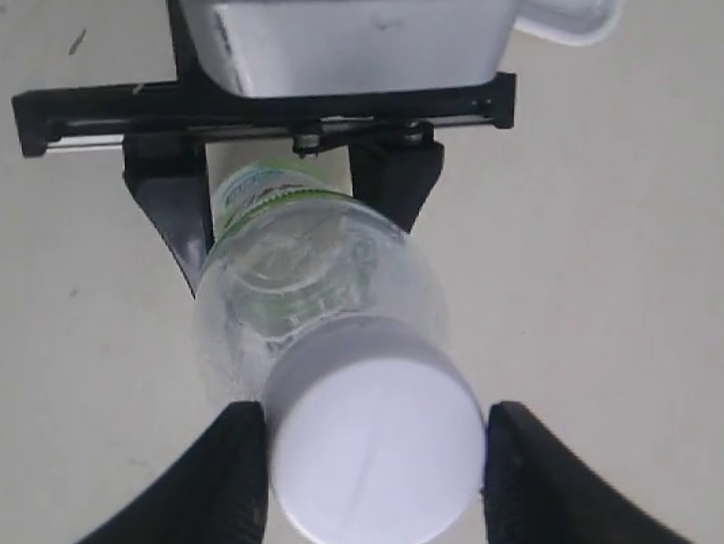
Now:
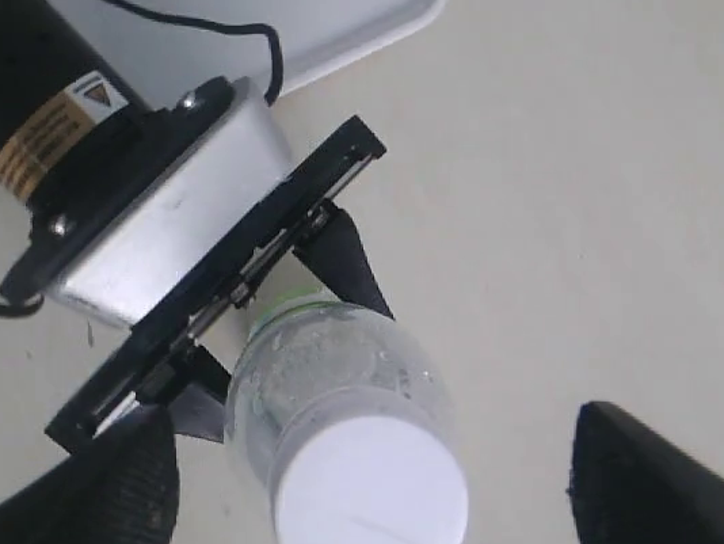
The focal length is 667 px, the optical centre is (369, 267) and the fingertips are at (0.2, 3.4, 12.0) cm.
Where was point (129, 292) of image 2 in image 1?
[263, 64]
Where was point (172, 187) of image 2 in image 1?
[394, 7]
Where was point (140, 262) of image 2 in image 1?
[296, 46]
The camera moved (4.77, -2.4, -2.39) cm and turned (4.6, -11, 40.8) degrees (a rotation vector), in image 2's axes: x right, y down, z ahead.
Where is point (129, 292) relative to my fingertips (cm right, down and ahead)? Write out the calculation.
In image 1: (263, 64)
Lens distortion: small
Corrected for the turn = (263, 64) rotated by (-4.6, 11, -40.8) degrees = (298, 192)
Disparity in x = 298 − 129 = 169 px
Pixels from centre = 298 − 369 = -71 px
Depth = (focal length × move right − pixels from centre × move ahead) ÷ disparity = (667 × 4.77 − (-71) × (-2.39)) ÷ 169 = (3181.59 − 169.69) ÷ 169 = 3011.9 ÷ 169 = 17.8 cm
Right of the camera = (x − centre x) × depth ÷ focal length = (129 − 369) × 17.8 ÷ 667 = -6.4 cm
Down from the camera = (y − centre y) × depth ÷ focal length = (292 − 267) × 17.8 ÷ 667 = 0.7 cm
From the fingertips = (right, down, depth) − fingertips = (-6.4, 0.7, 17.8) − (0.2, 3.4, 12.0) = (-6.6, -2.7, 5.8) cm
If I closed now, would that point be between the fingertips? no
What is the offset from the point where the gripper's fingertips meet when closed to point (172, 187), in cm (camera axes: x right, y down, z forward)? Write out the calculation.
In image 1: (394, 7)
Lens distortion: small
Corrected for the turn = (394, 7) rotated by (-4.6, 11, -40.8) degrees = (356, 65)
Disparity in x = 356 − 172 = 184 px
Pixels from centre = 356 − 369 = -13 px
Depth = (focal length × move right − pixels from centre × move ahead) ÷ disparity = (667 × 4.77 − (-13) × (-2.39)) ÷ 184 = (3181.59 − 31.07) ÷ 184 = 3150.52 ÷ 184 = 17.1 cm
Right of the camera = (x − centre x) × depth ÷ focal length = (172 − 369) × 17.1 ÷ 667 = -5.1 cm
Down from the camera = (y − centre y) × depth ÷ focal length = (187 − 267) × 17.1 ÷ 667 = -2.1 cm
From the fingertips = (right, down, depth) − fingertips = (-5.1, -2.1, 17.1) − (0.2, 3.4, 12.0) = (-5.3, -5.5, 5.1) cm
If I closed now, would that point be between the fingertips? no
